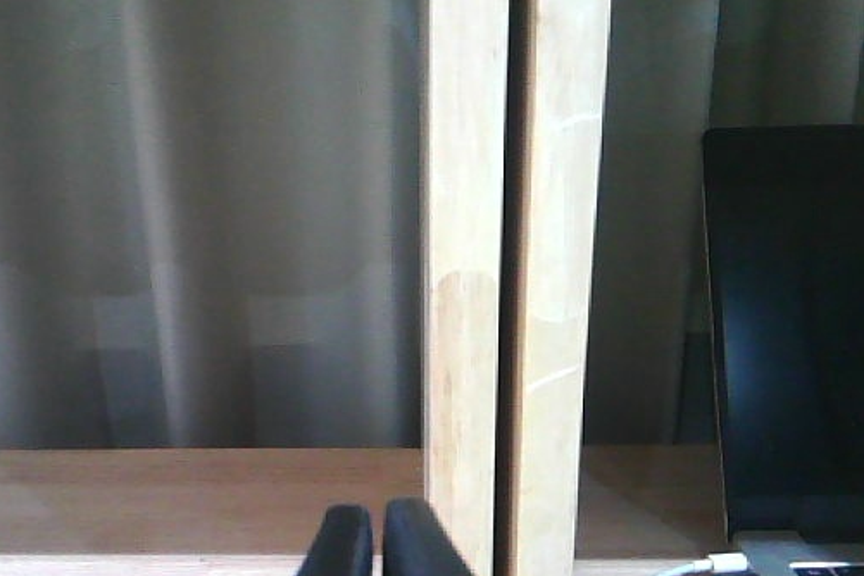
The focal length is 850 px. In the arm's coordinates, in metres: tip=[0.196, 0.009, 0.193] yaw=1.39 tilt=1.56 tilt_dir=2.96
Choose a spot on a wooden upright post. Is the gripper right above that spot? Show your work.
Wooden upright post: pixel (554, 302)
Going straight down, the gripper lands: below the image
Offset right in the image ≈ 0.052 m
Offset up in the image ≈ 0.133 m
Image right, in the arm's axes = (cos(yaw), sin(yaw)) = (cos(1.39), sin(1.39)) = (0.180, 0.984)
Image up, in the arm's axes = (-sin(yaw), cos(yaw)) = (-0.984, 0.180)
Move = offset right · image right + offset up · image up = 0.052 · (0.180, 0.984) + 0.133 · (-0.984, 0.180) = (-0.122, 0.075) m
New position = tip + move = (0.196, 0.009) + (-0.122, 0.075) = (0.074, 0.084) m
Distance to move = √((-0.122)² + 0.075²) = 0.143 m
Lined up (within 0.02 m)? 0.143 ≥ 0.02, so no
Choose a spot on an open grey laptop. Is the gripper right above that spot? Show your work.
Open grey laptop: pixel (837, 404)
Going straight down, the gripper lands: below the image
Offset right in the image ≈ 0.239 m
Offset up in the image ≈ 0.301 m
Image right, in the arm's axes = (cos(yaw), sin(yaw)) = (cos(1.39), sin(1.39)) = (0.180, 0.984)
Image up, in the arm's axes = (-sin(yaw), cos(yaw)) = (-0.984, 0.180)
Move = offset right · image right + offset up · image up = 0.239 · (0.180, 0.984) + 0.301 · (-0.984, 0.180) = (-0.253, 0.289) m
New position = tip + move = (0.196, 0.009) + (-0.253, 0.289) = (-0.057, 0.298) m
Distance to move = √((-0.253)² + 0.289²) = 0.384 m
Lined up (within 0.02 m)? 0.384 ≥ 0.02, so no
